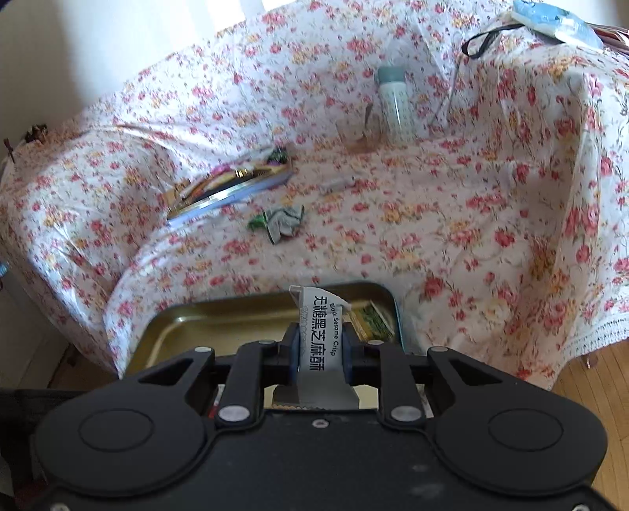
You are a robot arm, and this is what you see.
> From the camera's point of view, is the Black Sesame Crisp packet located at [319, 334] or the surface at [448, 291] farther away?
The surface at [448, 291].
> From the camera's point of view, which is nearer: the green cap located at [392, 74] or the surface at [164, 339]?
The surface at [164, 339].
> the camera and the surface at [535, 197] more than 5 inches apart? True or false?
True.
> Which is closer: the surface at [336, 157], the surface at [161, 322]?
The surface at [161, 322].
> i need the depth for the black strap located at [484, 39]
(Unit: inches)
14.6 inches.
